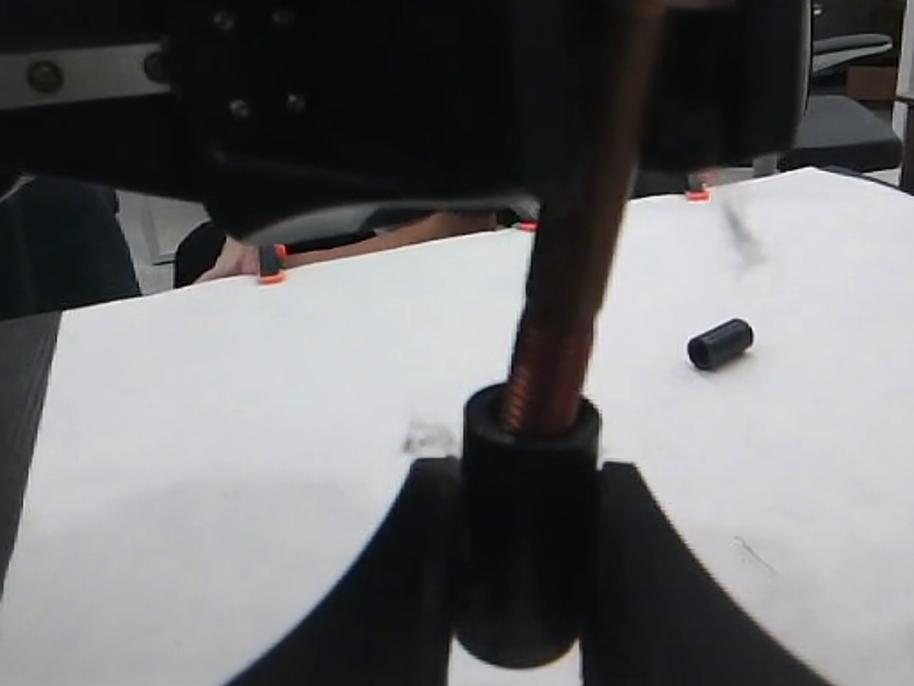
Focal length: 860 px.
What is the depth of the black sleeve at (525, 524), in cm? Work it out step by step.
Real size ≈ 2.8 cm
Edges: (512, 669), (534, 438)
Size in pixels = √((534 - 512)² + (669 - 438)²) = 232 px
Distance from the camera = focal length · real size / size in pixels = 860 · 2.8 / 232 = 10.4 cm
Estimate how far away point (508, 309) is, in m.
0.528
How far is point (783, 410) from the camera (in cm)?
40.3
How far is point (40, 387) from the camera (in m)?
0.468
